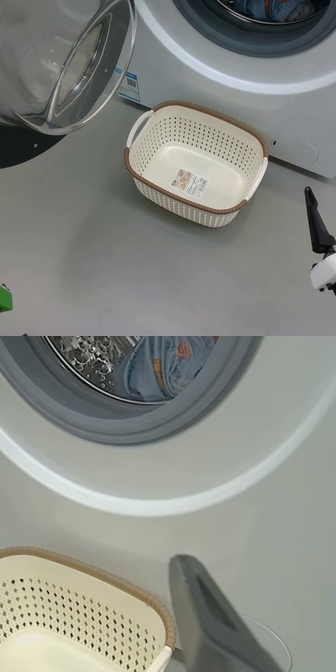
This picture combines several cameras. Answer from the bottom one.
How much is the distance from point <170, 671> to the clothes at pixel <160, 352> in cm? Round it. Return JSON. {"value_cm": 40}
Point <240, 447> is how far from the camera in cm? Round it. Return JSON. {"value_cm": 44}
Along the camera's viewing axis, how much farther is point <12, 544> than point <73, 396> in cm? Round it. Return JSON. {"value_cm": 11}
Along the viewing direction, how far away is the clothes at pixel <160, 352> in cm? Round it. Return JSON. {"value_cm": 54}
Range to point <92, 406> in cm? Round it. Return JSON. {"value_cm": 53}
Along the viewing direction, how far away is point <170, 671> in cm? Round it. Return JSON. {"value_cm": 61}
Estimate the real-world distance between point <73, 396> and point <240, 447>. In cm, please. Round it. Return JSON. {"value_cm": 21}
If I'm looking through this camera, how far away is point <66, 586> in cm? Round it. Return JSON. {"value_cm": 59}
